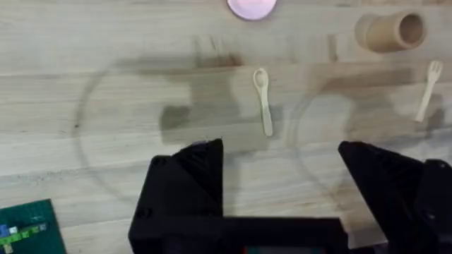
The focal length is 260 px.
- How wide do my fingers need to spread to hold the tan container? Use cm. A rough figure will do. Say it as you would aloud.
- Six centimetres
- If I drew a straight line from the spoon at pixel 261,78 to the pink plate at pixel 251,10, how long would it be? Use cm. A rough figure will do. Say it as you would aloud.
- Ten centimetres
